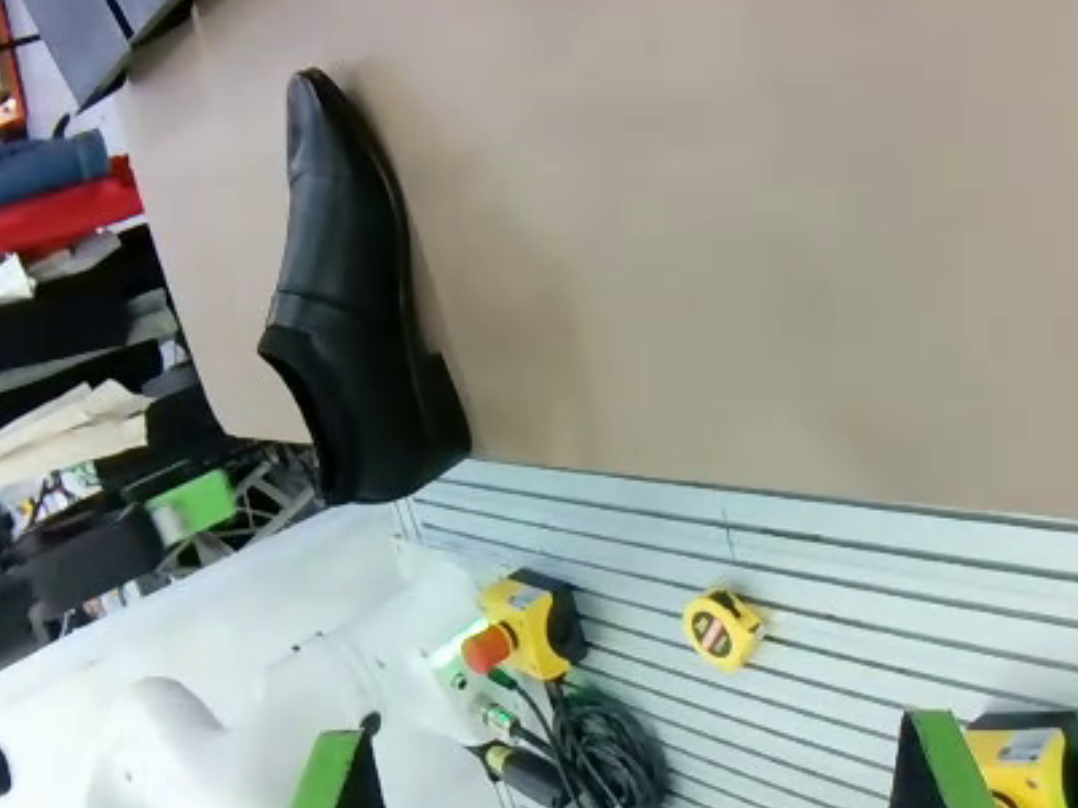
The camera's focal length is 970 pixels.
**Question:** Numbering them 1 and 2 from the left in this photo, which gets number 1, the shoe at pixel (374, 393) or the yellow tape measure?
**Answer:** The shoe.

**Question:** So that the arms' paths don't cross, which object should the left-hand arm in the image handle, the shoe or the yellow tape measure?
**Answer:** The shoe.

